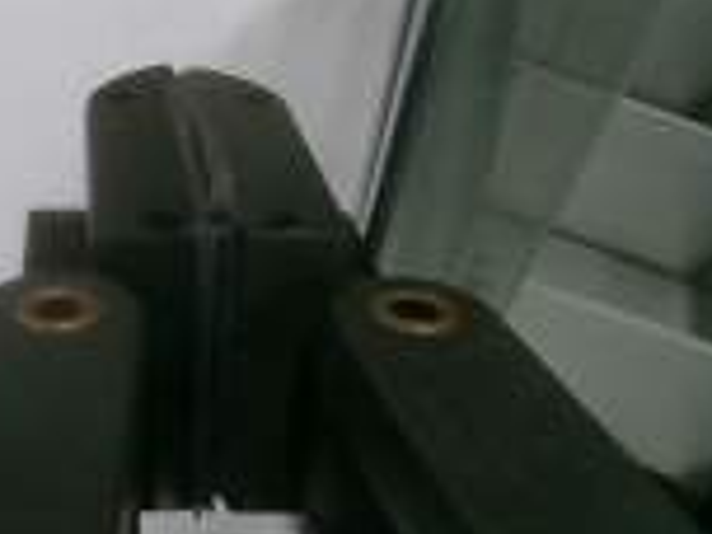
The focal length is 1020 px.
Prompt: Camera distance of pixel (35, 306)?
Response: The camera is separated from pixel (35, 306) by 8.0 cm.

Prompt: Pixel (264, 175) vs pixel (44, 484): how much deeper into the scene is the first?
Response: Pixel (264, 175) is more remote from the camera than pixel (44, 484) by 3.8 cm.

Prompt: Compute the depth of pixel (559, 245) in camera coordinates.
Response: In this image, the depth of pixel (559, 245) is roughly 22.9 cm.

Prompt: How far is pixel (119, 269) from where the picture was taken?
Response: The photo places pixel (119, 269) at a depth of 8.7 cm.

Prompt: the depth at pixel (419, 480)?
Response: The range from the camera to pixel (419, 480) is 6.8 cm.

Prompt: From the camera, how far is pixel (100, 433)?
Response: From where the picture was taken, pixel (100, 433) is about 6.6 cm away.

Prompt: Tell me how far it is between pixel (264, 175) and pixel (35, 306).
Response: As the crow flies, pixel (264, 175) to pixel (35, 306) is 2.8 cm.

